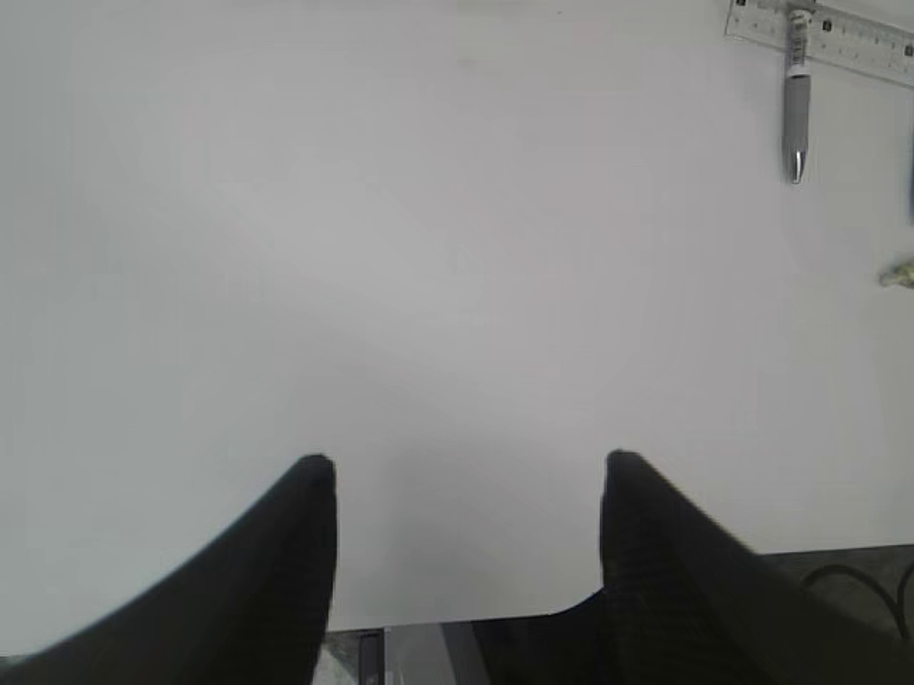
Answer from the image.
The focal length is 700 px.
Is it an upward or downward move in the gripper's image to point at the ruler? Return JSON.
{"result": "up"}
How much does the wrist need to advance for the fingertips to be even with the ruler (mm)? Return JSON.
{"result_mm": 307}
Looking at the gripper, is the ruler off to its left or its right? Return JSON.
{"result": "right"}
